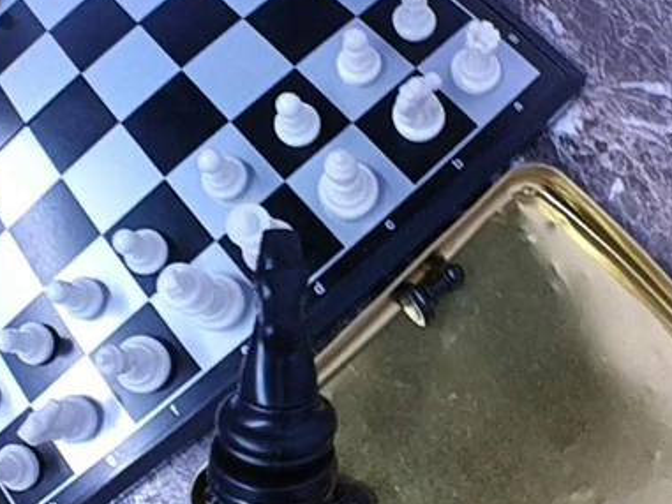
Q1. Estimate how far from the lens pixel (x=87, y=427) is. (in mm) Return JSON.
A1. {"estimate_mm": 191}

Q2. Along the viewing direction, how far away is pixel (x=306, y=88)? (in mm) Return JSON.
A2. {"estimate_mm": 213}

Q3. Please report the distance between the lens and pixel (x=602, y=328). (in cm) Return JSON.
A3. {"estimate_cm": 20.2}

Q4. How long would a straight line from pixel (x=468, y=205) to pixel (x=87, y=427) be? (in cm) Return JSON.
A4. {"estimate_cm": 15.2}

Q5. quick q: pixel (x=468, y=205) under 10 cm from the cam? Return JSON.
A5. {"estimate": false}

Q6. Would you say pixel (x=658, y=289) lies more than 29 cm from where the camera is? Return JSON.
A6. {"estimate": false}

